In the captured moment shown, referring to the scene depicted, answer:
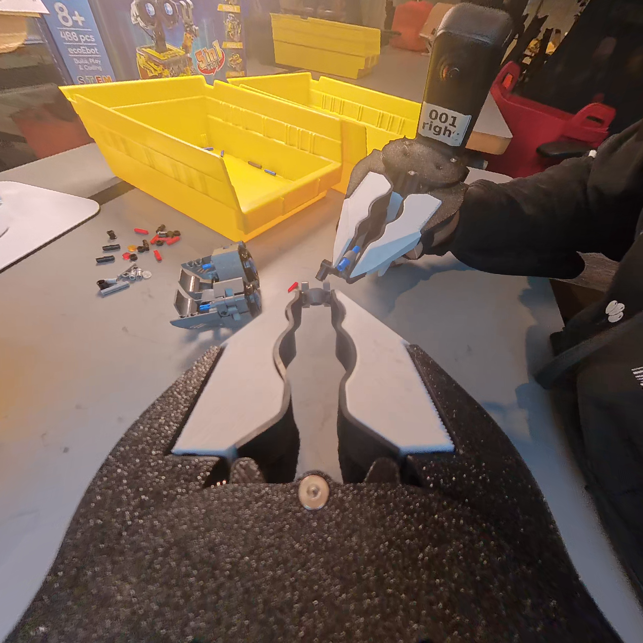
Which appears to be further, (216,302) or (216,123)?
(216,123)

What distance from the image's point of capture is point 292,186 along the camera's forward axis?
332mm

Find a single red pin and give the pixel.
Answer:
(293, 286)

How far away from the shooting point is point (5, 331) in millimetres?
224

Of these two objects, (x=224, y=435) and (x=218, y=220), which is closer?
(x=224, y=435)

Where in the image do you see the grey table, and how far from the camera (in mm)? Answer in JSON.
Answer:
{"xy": [435, 348], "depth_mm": 258}

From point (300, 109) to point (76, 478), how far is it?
1.539ft

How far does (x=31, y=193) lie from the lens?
351mm

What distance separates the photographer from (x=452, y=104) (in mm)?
203

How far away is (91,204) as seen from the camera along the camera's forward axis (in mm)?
348

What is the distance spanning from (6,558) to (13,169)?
1.672ft

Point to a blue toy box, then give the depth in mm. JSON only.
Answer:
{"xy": [104, 42], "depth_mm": 413}

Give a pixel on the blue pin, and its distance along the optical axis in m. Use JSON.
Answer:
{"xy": [342, 266], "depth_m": 0.179}

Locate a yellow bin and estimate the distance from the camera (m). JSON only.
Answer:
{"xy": [167, 139], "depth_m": 0.271}

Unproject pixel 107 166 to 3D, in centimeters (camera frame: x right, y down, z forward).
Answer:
(-34.0, -24.7, 42.9)

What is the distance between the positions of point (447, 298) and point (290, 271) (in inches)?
7.13

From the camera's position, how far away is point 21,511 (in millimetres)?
152

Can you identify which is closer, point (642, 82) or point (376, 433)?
point (376, 433)

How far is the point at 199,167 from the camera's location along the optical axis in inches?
10.72

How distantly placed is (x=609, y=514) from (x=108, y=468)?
0.271 meters

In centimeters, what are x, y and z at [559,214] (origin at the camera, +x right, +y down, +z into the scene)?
(26.6, -12.0, 30.2)

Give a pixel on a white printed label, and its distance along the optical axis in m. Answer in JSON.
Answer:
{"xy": [443, 127], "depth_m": 0.223}

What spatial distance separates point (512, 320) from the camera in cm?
29.4
